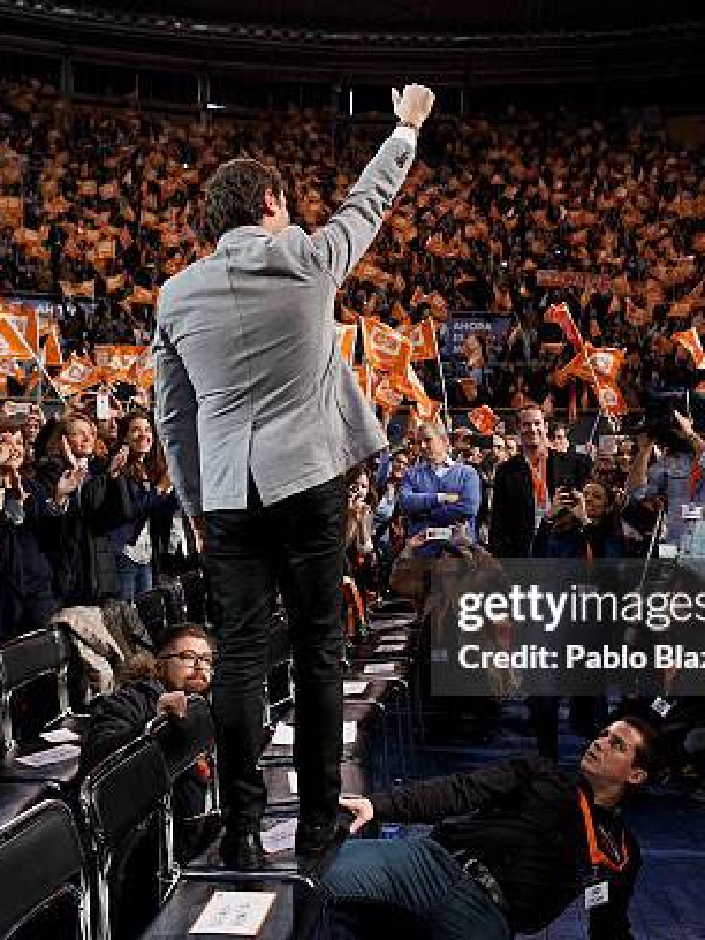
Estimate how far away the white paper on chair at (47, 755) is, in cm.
423.8
